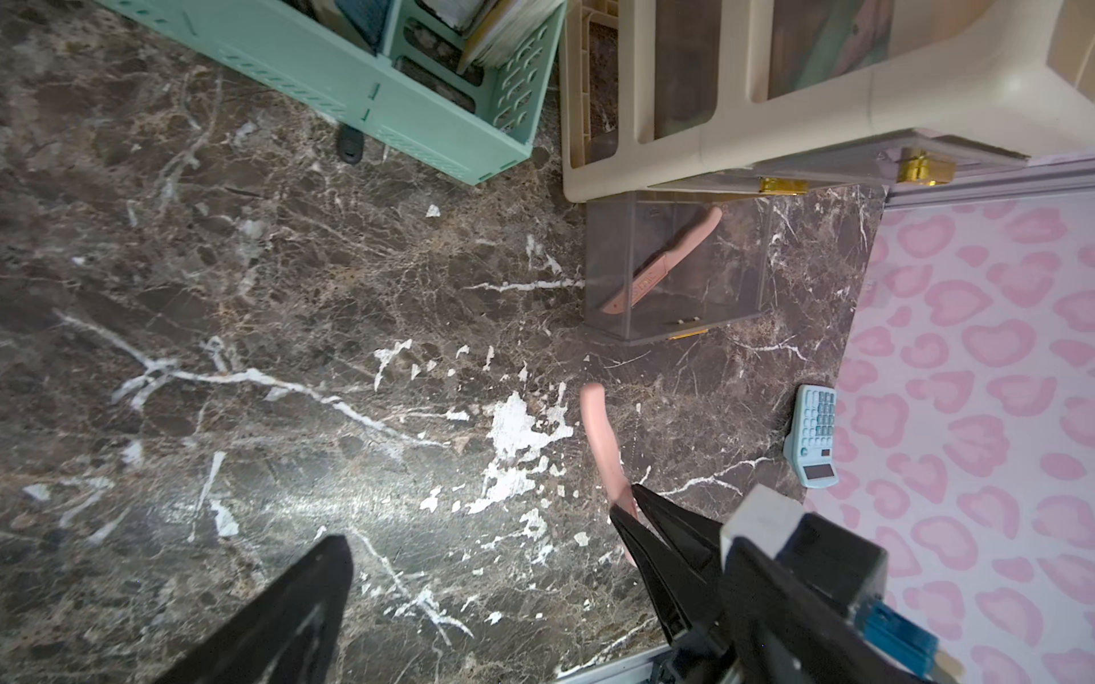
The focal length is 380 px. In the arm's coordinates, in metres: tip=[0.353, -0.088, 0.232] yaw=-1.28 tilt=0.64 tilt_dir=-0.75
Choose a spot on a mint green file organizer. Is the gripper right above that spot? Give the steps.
Mint green file organizer: at (256, 36)
Going straight down, the gripper lands at: (371, 372)
Gap right in the image ≈ -0.048 m
Gap up in the image ≈ 0.167 m
Image right, in the arm's axes = (cos(yaw), sin(yaw)) = (cos(-1.28), sin(-1.28)) = (0.287, -0.958)
Image up, in the arm's axes = (-sin(yaw), cos(yaw)) = (0.958, 0.287)
Move = gap right * image right + gap up * image up = -0.048 * (0.287, -0.958) + 0.167 * (0.958, 0.287) = (0.146, 0.094) m
Goal = tip + move = (0.353, -0.088) + (0.146, 0.094) = (0.499, 0.006) m
Distance to move = sqrt(0.146^2 + 0.094^2) = 0.174 m
Lined up (within 0.02 m)? 0.174 >= 0.02, so no
